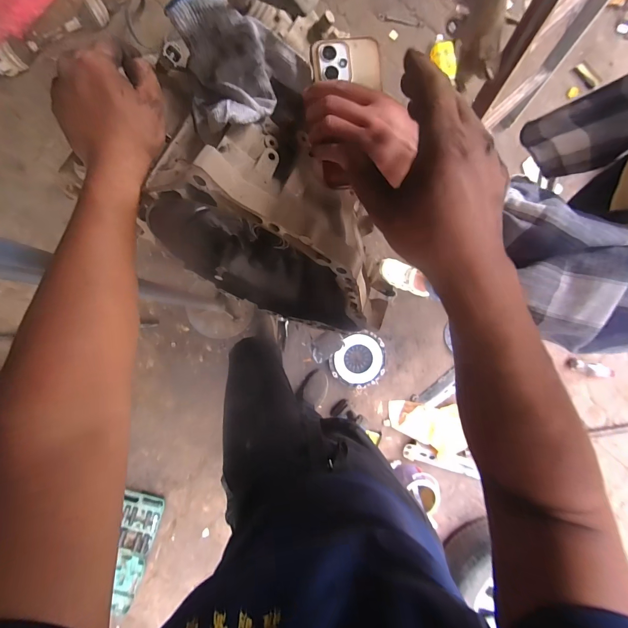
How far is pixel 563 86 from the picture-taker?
136.4 cm

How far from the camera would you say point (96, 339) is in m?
0.262

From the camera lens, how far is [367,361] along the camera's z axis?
1418mm

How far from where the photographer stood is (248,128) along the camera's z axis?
1.085ft

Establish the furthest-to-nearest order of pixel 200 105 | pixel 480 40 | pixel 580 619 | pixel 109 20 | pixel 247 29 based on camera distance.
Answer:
pixel 109 20 > pixel 200 105 > pixel 247 29 > pixel 480 40 > pixel 580 619

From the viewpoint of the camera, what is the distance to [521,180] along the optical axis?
35.0 cm

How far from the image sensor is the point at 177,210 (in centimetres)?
46.6

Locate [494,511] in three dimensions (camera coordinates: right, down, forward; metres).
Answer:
(0.176, 0.192, 0.311)

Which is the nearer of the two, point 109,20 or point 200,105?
point 200,105

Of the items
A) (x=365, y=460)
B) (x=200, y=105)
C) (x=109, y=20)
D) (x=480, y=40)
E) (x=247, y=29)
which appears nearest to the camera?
(x=480, y=40)

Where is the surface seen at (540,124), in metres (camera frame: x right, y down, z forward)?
(0.458, -0.383, 0.647)

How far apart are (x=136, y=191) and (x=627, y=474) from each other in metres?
2.548

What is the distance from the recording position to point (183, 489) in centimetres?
138.3

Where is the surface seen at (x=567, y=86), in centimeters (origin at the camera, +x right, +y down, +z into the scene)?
(108.1, -96.7, 135.8)

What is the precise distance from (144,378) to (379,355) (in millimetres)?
1006

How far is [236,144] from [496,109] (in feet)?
4.028

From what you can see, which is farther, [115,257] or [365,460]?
[365,460]

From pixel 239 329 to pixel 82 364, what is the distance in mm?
1146

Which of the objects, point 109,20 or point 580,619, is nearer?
point 580,619

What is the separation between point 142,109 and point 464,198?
1.040 feet

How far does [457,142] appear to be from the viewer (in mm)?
207

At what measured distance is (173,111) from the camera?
371 mm

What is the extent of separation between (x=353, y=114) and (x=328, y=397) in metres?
1.234
